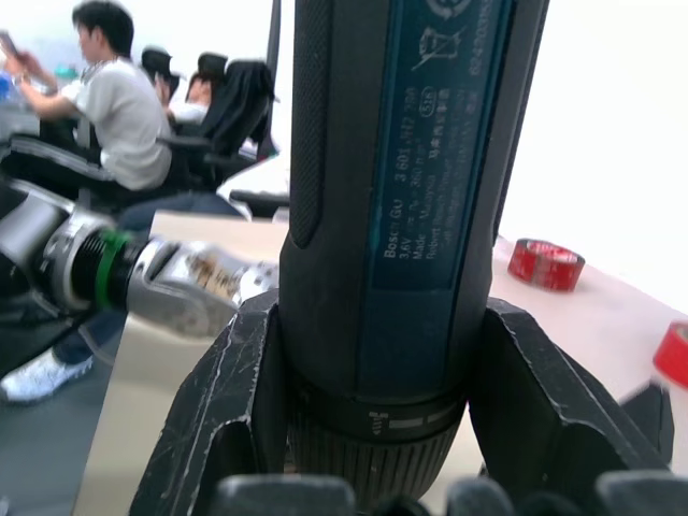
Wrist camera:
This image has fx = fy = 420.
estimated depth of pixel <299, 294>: 7 centimeters
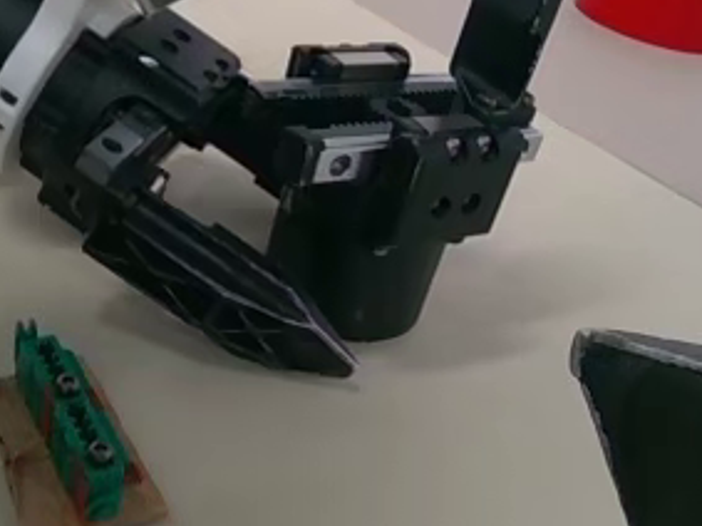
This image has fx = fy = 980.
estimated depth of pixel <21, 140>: 26 centimeters
